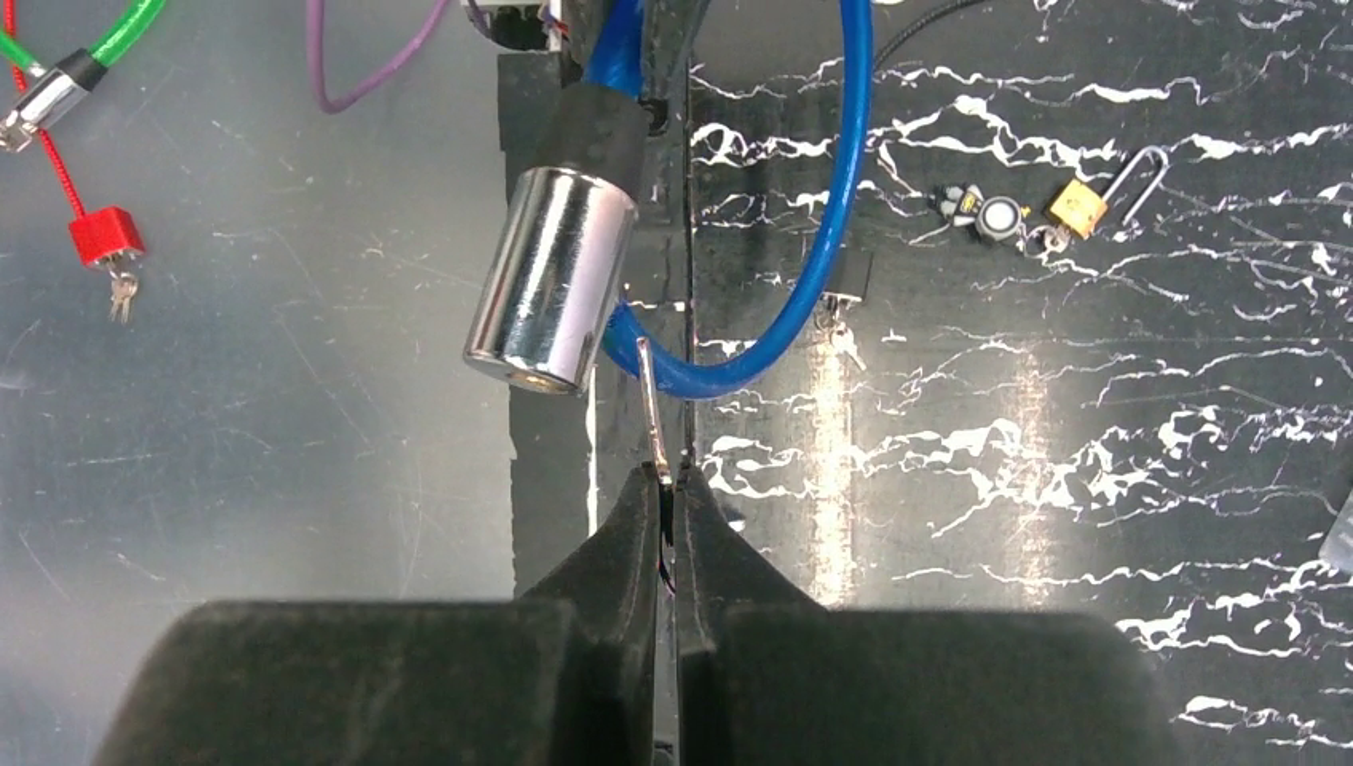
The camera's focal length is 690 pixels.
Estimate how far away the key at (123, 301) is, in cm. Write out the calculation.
Physical size ≈ 3.4 cm
Edges: (123, 323), (125, 272)
Size in pixels = √((125 − 123)² + (323 − 272)²) = 51 px
Depth = focal length × physical size ÷ size in pixels = 690 × 3.4 ÷ 51 = 46.0 cm
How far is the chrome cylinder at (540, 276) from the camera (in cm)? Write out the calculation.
Physical size ≈ 2.3 cm
Edges: (495, 262), (614, 299)
Size in pixels = √((614 − 495)² + (299 − 262)²) = 125 px
Depth = focal length × physical size ÷ size in pixels = 690 × 2.3 ÷ 125 = 12.7 cm
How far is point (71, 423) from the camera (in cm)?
46.6
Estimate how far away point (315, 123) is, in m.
0.458
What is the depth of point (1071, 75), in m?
0.449
